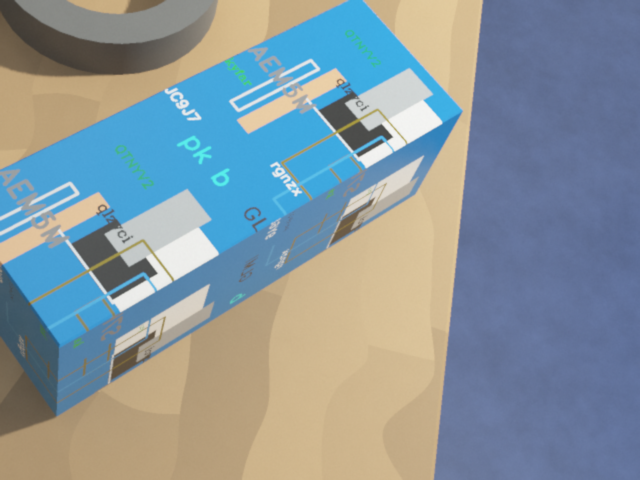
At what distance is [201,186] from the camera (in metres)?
0.422

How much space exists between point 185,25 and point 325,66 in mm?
91

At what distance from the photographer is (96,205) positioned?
0.408m

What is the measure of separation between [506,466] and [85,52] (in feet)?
3.702

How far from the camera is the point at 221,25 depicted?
55.6 centimetres

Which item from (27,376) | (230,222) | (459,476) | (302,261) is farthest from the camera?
(459,476)

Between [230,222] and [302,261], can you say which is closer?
[230,222]

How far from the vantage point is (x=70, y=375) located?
40.9cm

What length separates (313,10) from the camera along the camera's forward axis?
1.884 feet

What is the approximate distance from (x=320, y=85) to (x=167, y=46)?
10.1cm

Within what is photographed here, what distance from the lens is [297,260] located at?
1.598 feet

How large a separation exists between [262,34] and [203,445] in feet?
0.725

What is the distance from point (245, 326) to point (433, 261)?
98mm

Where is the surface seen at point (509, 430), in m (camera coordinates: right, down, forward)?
(0.266, 0.268, 1.527)

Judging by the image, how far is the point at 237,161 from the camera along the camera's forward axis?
431 millimetres

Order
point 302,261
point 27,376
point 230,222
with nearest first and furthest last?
point 230,222 → point 27,376 → point 302,261

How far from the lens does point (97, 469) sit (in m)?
0.433

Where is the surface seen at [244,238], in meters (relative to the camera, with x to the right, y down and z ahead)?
(-0.029, -0.001, 0.416)

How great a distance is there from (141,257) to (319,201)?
3.11 inches

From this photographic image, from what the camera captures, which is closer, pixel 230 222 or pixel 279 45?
pixel 230 222

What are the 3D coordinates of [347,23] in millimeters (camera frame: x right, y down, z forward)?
(12, -95, 479)

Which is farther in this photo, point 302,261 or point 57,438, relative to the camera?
point 302,261

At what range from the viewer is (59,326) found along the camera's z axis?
382mm
